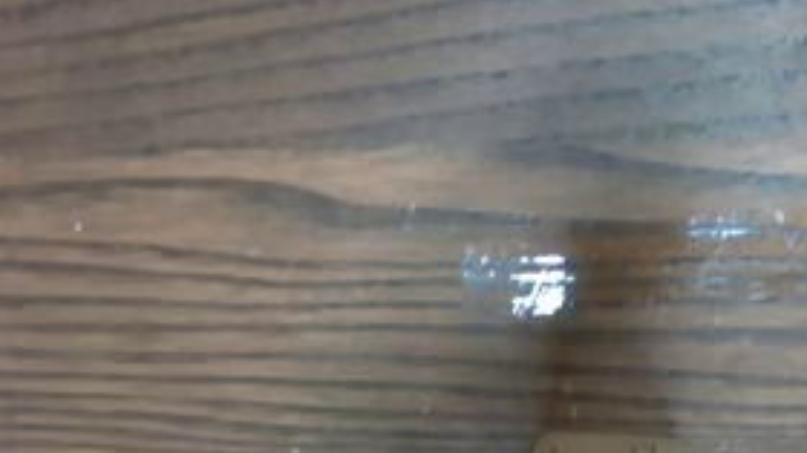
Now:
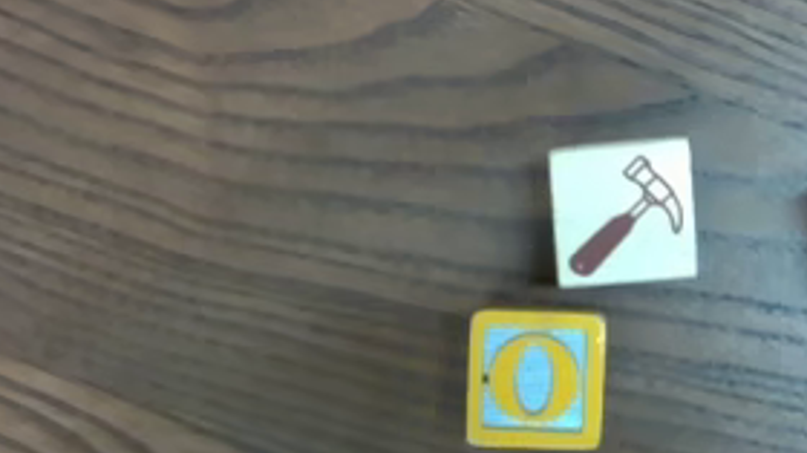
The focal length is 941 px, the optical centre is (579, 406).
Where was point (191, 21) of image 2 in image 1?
out of view
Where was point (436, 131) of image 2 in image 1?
out of view
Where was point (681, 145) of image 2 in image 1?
out of view
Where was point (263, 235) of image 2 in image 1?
out of view
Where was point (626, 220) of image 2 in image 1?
out of view
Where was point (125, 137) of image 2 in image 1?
out of view
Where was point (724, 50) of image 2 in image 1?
out of view
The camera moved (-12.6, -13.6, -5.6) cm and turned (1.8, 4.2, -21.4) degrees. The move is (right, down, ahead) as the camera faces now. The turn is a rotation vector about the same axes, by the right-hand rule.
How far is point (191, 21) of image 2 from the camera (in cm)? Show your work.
Same point in image 1: out of view, so can't triangulate
Depth ≈ 22.7 cm
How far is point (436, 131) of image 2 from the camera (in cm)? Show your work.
Same point in image 1: out of view, so can't triangulate
Depth ≈ 22.8 cm
